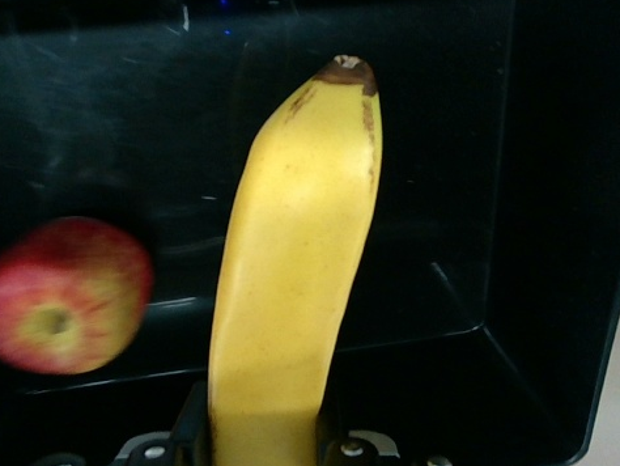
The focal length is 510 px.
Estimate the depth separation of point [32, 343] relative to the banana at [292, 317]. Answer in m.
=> around 0.099 metres
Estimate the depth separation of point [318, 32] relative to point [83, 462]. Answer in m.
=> around 0.130 metres
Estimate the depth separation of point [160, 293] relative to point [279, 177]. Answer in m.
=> around 0.176 metres
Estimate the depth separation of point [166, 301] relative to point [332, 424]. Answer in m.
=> around 0.166 metres
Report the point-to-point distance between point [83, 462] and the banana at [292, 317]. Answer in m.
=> around 0.057 metres
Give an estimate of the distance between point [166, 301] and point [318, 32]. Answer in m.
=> around 0.173 metres
